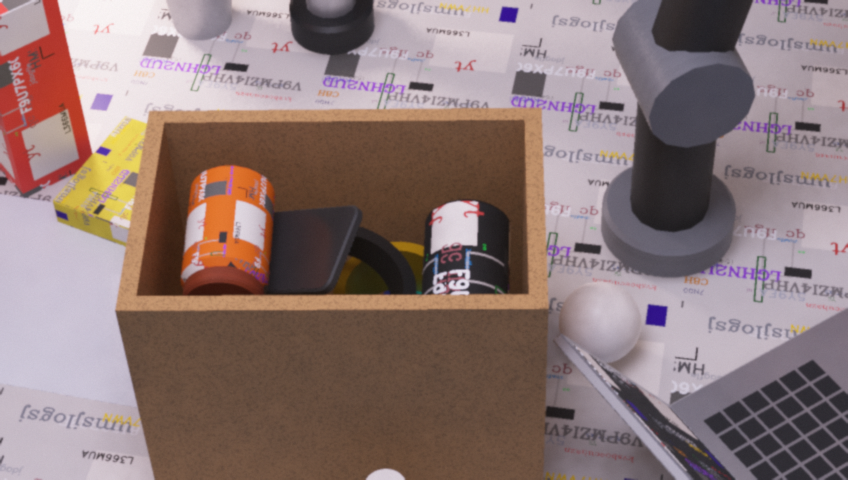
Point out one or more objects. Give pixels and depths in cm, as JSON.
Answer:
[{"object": "ball", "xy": [601, 320], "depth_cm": 148.9}]

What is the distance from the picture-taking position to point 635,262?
1591mm

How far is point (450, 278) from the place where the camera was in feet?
4.535

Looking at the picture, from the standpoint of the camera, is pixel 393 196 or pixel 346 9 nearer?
pixel 393 196

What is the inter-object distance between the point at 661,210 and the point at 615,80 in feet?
0.766

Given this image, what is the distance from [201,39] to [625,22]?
1.631 feet

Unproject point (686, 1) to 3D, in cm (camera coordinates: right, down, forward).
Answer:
(19.8, -18.0, 141.4)

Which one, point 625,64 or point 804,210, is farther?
point 804,210

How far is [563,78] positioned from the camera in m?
1.768

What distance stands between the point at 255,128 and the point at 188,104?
34.6 cm

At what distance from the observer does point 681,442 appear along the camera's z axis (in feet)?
4.453

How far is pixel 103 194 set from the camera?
1645 millimetres

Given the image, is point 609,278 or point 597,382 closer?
point 597,382

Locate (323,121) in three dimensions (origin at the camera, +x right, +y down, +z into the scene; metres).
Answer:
(-0.076, -0.090, 1.421)

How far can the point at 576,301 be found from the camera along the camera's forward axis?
4.931ft

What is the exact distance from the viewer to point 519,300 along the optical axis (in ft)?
4.249

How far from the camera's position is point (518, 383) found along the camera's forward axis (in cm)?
135.2

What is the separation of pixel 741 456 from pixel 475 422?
22.1cm
